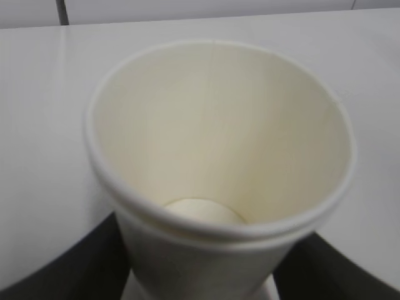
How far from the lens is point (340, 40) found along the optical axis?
13.49 inches

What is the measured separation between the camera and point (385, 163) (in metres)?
0.188

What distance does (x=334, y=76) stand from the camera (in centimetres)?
27.4

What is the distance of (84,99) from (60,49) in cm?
8.6

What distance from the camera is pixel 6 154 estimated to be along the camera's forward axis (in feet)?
0.556

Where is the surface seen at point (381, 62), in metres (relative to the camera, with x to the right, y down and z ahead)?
(0.179, -0.076, 0.305)

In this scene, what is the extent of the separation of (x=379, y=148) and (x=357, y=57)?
14.7 centimetres

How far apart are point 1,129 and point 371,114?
24.9 centimetres

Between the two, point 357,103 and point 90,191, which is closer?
point 90,191

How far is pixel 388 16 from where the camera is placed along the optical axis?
0.426 metres

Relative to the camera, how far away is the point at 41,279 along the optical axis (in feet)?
0.219

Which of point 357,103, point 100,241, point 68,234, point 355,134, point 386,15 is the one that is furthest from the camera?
point 386,15

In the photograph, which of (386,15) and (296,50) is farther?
(386,15)

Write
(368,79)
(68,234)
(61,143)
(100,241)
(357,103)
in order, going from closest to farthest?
(100,241), (68,234), (61,143), (357,103), (368,79)

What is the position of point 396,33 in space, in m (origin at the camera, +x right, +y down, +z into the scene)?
(0.238, -0.129, 0.375)

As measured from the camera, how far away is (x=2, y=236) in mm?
132

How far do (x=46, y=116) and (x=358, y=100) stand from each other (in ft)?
0.750

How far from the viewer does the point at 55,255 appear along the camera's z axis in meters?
0.127

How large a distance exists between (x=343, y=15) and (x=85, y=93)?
1.174 ft

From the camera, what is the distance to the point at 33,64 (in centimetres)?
24.8

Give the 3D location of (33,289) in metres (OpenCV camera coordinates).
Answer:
(-0.034, 0.031, 0.063)

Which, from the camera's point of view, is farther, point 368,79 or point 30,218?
point 368,79

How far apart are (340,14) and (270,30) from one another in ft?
0.439
